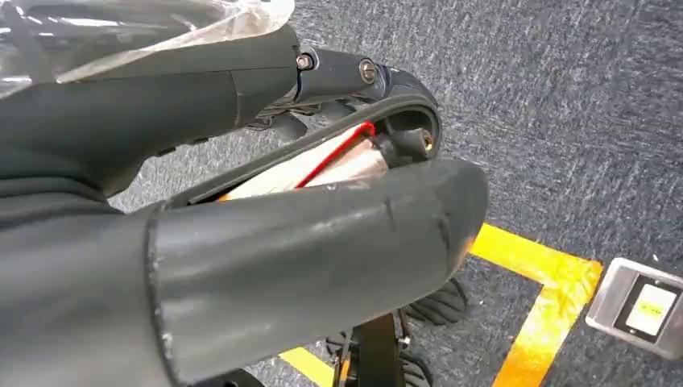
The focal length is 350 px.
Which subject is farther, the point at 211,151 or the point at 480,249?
the point at 211,151

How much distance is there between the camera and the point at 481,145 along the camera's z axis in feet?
1.71

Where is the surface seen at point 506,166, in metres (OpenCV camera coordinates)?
(0.233, -0.043, 0.506)

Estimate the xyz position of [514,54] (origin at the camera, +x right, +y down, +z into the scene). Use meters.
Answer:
(0.239, -0.203, 0.493)

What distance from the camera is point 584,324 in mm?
473

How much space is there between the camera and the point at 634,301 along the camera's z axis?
446mm

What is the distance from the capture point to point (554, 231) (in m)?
0.48

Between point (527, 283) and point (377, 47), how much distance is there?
0.44 meters

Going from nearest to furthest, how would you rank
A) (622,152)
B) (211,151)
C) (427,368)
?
(622,152)
(427,368)
(211,151)

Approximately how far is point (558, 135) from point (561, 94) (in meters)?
0.06

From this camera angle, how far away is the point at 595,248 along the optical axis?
1.517 feet

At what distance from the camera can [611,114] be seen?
0.45 meters

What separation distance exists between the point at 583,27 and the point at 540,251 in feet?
1.01

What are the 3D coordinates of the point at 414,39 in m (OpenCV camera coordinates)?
(0.107, -0.251, 0.554)

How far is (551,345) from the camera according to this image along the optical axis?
492 mm

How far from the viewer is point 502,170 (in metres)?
0.51

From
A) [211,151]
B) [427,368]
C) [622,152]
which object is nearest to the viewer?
[622,152]

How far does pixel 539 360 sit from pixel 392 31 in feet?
1.83

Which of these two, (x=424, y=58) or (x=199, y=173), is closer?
(x=424, y=58)

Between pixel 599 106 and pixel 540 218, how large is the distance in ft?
0.55

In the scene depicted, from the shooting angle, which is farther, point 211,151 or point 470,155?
point 211,151

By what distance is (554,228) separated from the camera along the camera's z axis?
48.3cm

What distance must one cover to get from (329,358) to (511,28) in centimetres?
65.2
